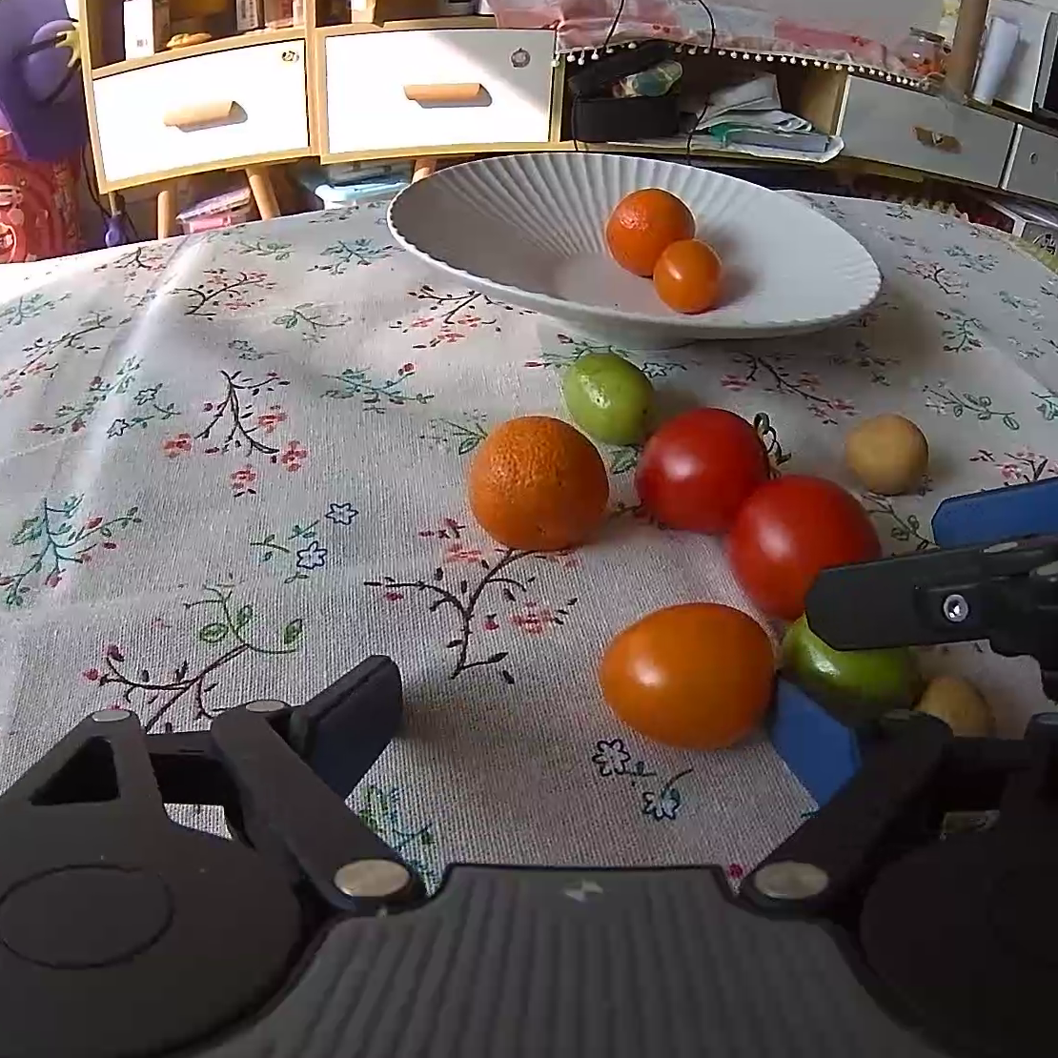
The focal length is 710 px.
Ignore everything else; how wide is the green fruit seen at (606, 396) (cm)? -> Roughly 2.8 centimetres.
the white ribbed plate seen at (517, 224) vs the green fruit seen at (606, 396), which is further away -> The white ribbed plate lies farther out.
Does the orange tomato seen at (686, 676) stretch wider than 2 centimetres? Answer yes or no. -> Yes
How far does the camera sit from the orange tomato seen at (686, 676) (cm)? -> Roughly 13.5 centimetres from the viewpoint.
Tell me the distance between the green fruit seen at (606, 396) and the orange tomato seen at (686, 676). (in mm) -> It's about 102 millimetres.
